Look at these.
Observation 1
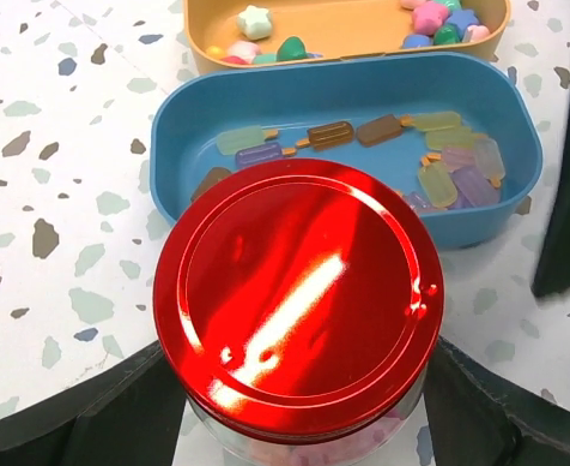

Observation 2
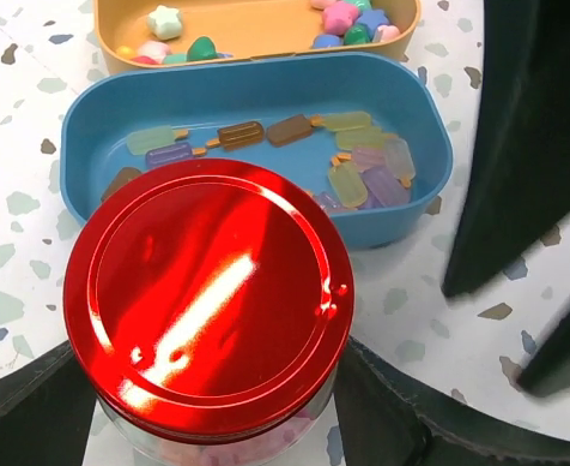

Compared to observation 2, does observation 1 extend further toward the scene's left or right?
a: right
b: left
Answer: b
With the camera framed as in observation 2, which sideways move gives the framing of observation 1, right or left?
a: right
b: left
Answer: b
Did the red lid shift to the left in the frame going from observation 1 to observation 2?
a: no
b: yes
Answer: b
